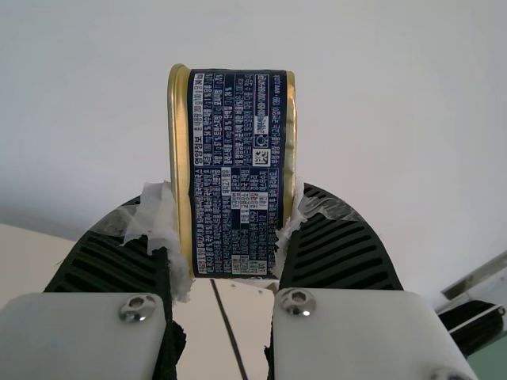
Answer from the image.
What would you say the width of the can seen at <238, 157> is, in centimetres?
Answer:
4.6cm
